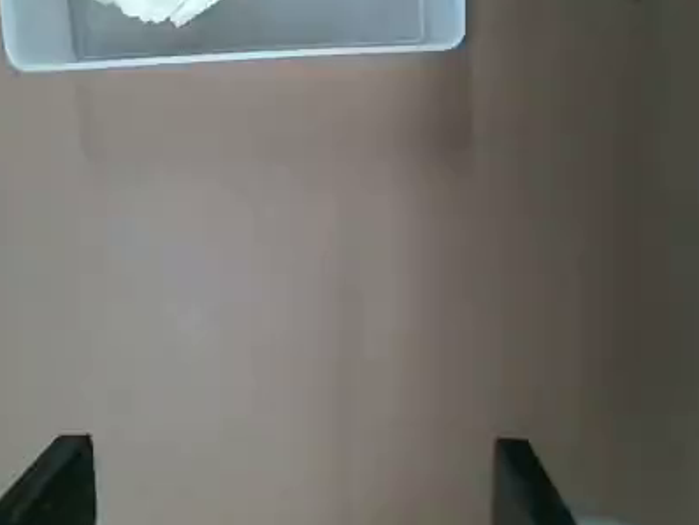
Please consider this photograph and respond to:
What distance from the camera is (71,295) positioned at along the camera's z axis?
1.977 feet

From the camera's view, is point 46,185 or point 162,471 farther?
point 162,471

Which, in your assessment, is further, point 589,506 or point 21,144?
point 589,506

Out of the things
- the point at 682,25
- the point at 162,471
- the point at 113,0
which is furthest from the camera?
the point at 162,471

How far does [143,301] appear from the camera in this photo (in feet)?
1.99

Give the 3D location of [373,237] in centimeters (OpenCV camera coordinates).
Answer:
(2.0, -2.2, 59.8)

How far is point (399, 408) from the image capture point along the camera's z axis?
2.072 ft

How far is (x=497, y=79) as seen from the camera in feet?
1.88

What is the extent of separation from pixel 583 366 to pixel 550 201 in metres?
0.16

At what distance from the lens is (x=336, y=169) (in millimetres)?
585

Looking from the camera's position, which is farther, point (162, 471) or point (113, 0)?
point (162, 471)

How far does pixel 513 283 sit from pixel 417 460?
7.40 inches

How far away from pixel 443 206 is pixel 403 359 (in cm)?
14.3

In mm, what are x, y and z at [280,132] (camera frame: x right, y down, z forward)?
(-59, -111, 577)

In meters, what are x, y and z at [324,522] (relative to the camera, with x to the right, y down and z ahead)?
(-0.024, 0.245, 0.654)

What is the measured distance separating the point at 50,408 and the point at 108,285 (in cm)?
13.1

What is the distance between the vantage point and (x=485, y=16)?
1.840 ft

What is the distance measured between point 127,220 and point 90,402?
17.4 centimetres

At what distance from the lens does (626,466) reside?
64.9 centimetres

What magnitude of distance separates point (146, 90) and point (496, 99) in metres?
0.30

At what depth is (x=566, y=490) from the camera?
65.4 centimetres

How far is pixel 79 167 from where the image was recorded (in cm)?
57.9

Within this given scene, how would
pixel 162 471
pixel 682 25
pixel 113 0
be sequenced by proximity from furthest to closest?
pixel 162 471 > pixel 682 25 > pixel 113 0
